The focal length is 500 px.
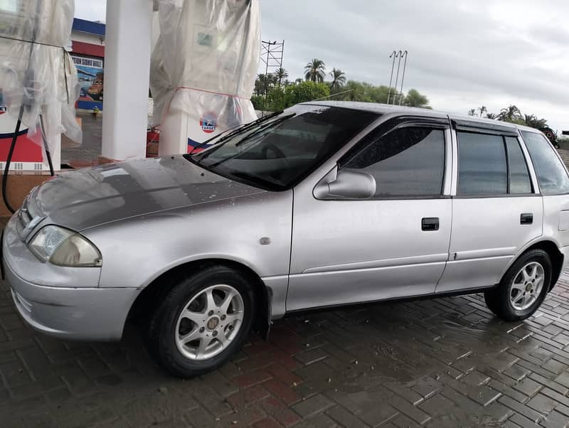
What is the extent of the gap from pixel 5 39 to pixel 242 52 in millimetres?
3229

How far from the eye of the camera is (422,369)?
3.56m

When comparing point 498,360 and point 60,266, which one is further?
point 498,360

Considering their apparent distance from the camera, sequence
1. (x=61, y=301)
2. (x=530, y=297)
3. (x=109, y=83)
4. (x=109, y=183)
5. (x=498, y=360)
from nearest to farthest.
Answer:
1. (x=61, y=301)
2. (x=109, y=183)
3. (x=498, y=360)
4. (x=530, y=297)
5. (x=109, y=83)

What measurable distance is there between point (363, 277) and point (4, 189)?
3.96 metres

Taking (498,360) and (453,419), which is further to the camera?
(498,360)

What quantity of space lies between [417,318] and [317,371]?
4.95 ft

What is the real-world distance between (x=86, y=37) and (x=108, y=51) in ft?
85.8

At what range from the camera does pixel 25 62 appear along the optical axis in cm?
521

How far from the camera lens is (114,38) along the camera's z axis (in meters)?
6.13

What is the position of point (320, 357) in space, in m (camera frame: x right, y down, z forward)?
(0.25, 1.02, 3.53)

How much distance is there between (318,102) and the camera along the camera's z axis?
14.4 ft

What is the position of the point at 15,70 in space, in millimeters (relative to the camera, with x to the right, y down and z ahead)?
(-2791, -1486, 5160)

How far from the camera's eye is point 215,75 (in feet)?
23.4

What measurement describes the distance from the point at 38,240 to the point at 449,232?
2.81 metres

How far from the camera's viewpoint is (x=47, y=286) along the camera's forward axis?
8.43ft

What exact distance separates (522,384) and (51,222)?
3320 millimetres

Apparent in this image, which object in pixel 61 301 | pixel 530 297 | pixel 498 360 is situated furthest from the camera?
pixel 530 297

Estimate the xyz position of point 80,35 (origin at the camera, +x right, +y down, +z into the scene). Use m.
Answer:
(-11.85, -10.36, 28.94)

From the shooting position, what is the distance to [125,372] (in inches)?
118

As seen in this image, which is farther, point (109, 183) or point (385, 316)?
point (385, 316)

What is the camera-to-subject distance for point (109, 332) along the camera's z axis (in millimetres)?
2725

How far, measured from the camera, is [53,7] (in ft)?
17.0
